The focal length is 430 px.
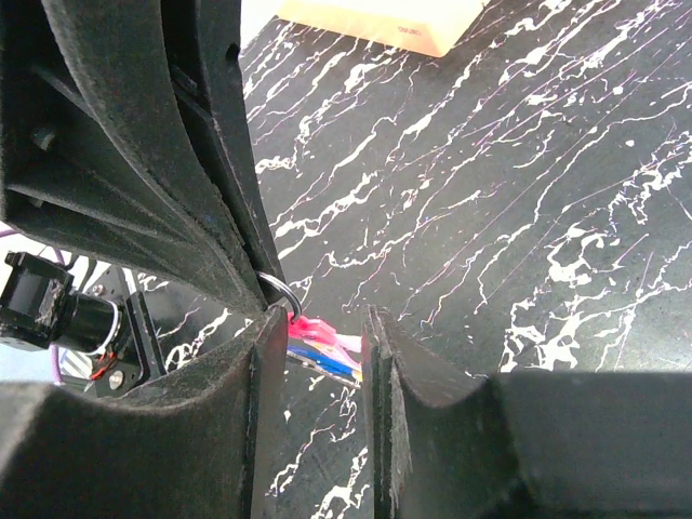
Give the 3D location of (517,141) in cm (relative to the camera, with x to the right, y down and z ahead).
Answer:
(13.4, -9.6, 33.1)

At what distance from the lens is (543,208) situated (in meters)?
0.299

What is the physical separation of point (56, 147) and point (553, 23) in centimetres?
40.1

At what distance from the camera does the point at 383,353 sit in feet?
0.314

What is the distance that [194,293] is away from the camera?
0.455 metres

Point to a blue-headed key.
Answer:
(325, 358)

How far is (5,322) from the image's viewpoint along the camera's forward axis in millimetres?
376

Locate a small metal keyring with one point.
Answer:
[279,290]

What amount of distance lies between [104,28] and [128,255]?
0.081m

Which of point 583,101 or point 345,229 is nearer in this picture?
point 583,101

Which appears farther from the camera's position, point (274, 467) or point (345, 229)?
point (345, 229)

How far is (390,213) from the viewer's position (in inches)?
14.35

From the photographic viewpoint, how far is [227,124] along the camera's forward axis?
10.5cm

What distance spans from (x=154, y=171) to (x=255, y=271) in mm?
51

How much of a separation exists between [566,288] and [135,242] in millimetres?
248

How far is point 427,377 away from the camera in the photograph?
0.080m

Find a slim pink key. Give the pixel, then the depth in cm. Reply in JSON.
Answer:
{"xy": [316, 328], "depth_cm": 16.5}

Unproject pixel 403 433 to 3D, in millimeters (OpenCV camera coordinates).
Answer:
(9, 26, 66)

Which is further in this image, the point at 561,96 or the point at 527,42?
the point at 527,42

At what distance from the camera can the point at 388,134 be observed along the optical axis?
40.6 centimetres
